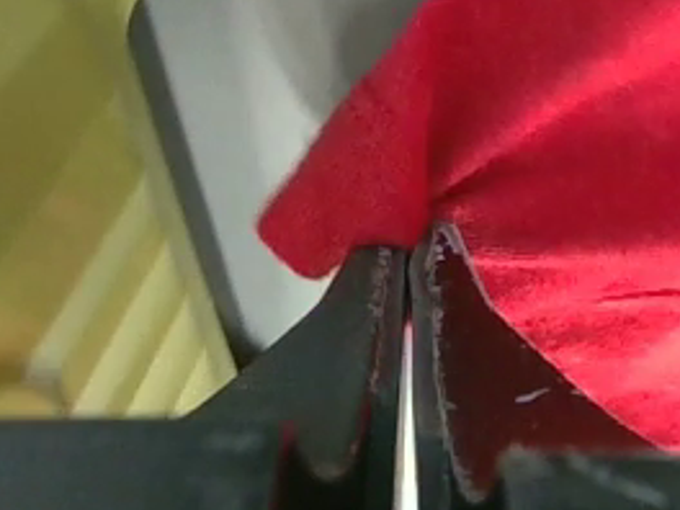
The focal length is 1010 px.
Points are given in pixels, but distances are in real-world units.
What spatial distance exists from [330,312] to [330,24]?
6.8 cm

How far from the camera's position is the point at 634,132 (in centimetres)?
14.1

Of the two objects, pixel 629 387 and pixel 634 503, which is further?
pixel 629 387

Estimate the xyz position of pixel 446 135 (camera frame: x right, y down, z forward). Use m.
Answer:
(0.016, -0.018, 0.148)

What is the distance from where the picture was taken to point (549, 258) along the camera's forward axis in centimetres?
15.3

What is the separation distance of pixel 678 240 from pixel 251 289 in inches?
4.73

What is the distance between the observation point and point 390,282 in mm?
119

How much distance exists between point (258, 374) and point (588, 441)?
0.03m

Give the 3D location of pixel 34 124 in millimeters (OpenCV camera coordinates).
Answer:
(-38, -17, 128)

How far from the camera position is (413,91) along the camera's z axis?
0.14 m

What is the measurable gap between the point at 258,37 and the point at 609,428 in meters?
0.11

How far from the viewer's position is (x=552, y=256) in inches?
6.01

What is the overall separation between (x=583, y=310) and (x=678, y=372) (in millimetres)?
22

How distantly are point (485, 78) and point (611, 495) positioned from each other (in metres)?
0.11

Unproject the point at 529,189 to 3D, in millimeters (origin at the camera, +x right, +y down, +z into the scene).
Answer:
(29, -10, 150)

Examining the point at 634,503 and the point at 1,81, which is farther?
the point at 1,81

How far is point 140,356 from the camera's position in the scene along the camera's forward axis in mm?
166

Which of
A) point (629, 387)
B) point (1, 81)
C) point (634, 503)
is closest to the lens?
point (634, 503)

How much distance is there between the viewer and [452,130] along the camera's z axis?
0.15 metres

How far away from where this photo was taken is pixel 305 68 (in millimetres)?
172

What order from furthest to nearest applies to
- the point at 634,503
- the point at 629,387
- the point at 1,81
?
the point at 629,387 > the point at 1,81 > the point at 634,503

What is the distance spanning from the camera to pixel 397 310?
0.360 feet
